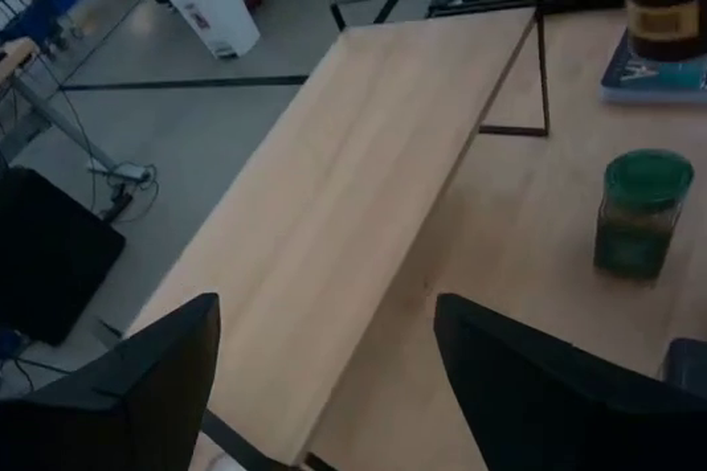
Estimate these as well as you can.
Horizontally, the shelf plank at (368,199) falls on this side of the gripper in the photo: right
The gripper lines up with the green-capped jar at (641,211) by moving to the right.
